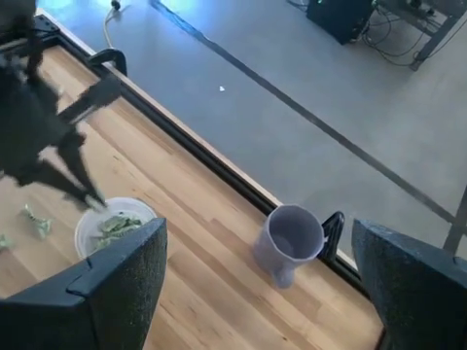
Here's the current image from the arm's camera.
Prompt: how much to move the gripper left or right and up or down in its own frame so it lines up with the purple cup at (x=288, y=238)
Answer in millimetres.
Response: right 74 millimetres and down 219 millimetres

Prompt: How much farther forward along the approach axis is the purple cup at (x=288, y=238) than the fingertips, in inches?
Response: 13.7 inches

